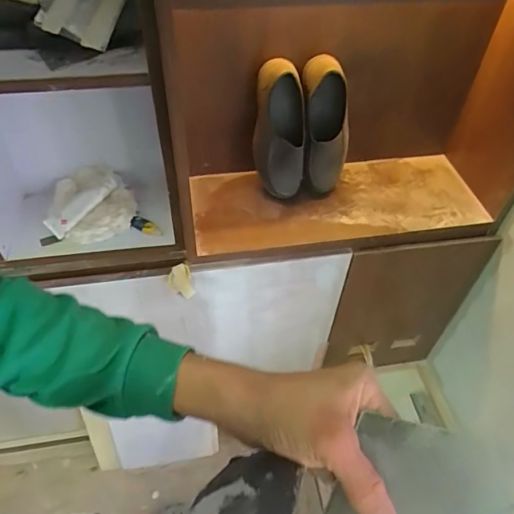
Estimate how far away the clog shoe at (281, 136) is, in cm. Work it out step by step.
Edge pixels: (282, 58), (275, 198)
Real size parallel to the image plane ≈ 29.5 cm
Size in the image = sqrt((282 - 275)^2 + (198 - 58)^2) = 140 px
Focal length ≈ 450 px
Distance = focal length * real size / size in the image = 450 * 29.5 / 140 = 94.8 cm
